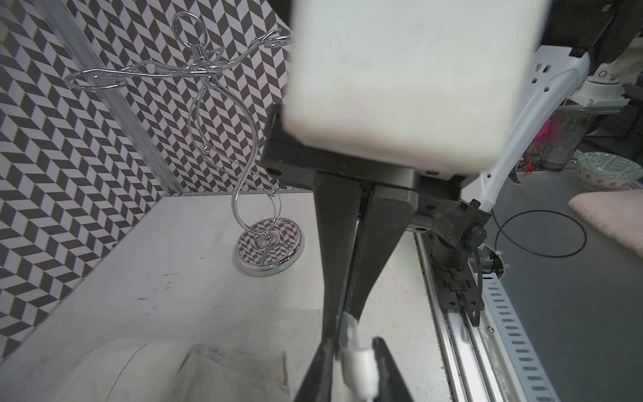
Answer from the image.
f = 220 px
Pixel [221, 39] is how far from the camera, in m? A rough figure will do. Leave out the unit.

0.47

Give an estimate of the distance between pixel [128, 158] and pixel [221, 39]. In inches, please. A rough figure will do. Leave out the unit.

15

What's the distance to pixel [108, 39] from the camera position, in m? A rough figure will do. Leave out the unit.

0.48

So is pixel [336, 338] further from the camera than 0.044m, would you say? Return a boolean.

true

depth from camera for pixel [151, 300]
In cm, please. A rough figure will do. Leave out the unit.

42

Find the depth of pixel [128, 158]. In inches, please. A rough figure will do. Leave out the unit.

23

